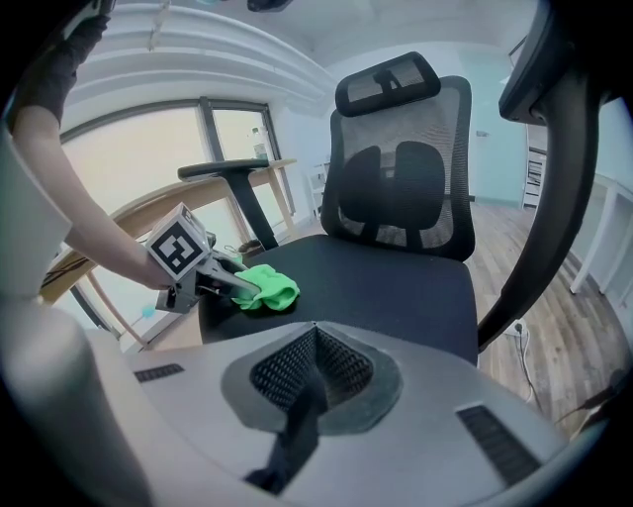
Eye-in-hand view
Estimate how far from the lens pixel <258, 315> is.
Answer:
0.232 meters
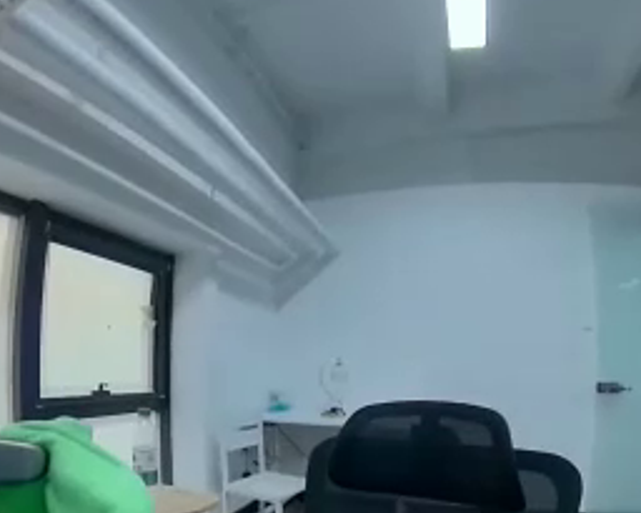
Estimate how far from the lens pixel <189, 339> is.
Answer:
2.261 meters
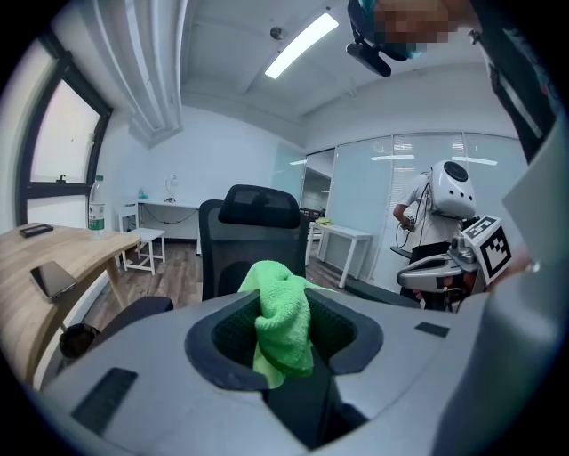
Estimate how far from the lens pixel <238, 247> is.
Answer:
0.543 meters
